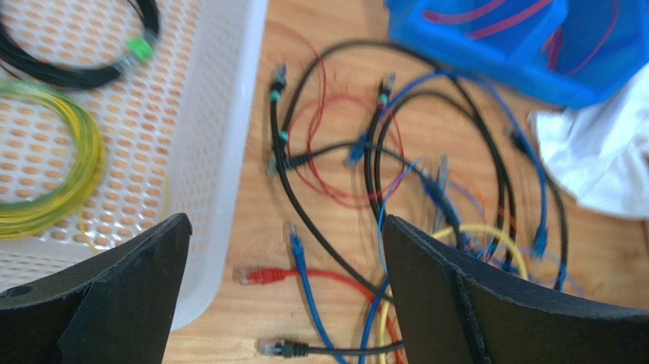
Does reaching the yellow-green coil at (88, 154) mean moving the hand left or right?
left

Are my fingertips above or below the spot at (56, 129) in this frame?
below

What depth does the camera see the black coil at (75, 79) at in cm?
30.8 centimeters

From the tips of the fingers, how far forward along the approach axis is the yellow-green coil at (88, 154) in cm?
12.3 centimeters

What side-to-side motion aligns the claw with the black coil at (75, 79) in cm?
left: 17.8 centimeters

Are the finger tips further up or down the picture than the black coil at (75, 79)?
down

